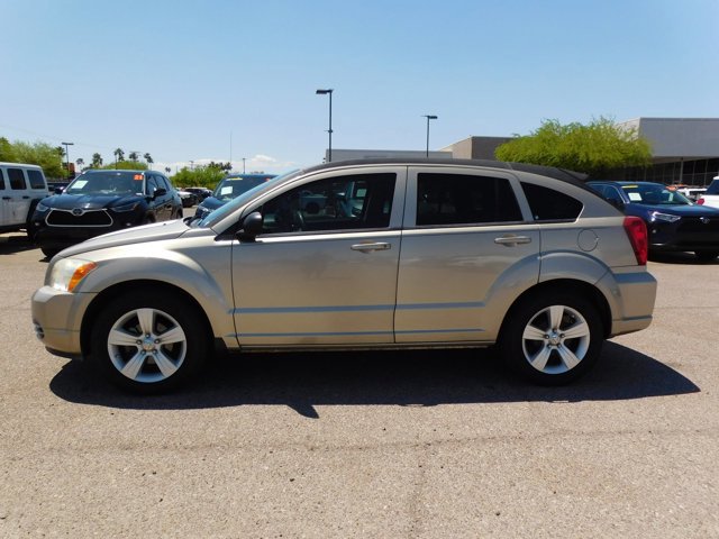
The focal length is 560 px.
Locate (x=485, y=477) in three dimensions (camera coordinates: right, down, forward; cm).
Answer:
(68, 112, 299)

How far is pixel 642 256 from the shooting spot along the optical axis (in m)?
4.24

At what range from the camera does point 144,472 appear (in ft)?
9.98

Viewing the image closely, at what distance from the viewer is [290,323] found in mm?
4020

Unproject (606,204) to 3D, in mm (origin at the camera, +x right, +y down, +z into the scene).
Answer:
(1901, -498, 4301)

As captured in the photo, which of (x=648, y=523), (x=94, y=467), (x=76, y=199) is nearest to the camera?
(x=648, y=523)

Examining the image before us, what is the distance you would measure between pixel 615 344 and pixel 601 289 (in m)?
1.60

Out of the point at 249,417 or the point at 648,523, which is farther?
the point at 249,417

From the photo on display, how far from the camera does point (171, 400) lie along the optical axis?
398 cm

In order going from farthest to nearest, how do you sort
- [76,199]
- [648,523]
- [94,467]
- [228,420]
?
[76,199], [228,420], [94,467], [648,523]

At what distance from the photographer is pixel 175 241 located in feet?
13.1

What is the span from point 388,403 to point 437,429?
19.6 inches

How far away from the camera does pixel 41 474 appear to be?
3.01 meters

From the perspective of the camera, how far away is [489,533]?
2.52m

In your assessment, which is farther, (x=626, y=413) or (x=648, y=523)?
(x=626, y=413)

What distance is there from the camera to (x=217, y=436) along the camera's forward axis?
3451mm

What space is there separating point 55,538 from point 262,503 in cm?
91

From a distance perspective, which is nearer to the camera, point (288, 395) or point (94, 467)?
point (94, 467)

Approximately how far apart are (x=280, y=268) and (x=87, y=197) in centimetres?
856

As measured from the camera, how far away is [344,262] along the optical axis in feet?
13.0

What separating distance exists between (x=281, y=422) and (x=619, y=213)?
2970mm

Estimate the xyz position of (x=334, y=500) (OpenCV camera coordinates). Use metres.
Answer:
(-0.13, 1.15, 2.78)

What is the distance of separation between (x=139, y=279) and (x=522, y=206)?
2842 millimetres
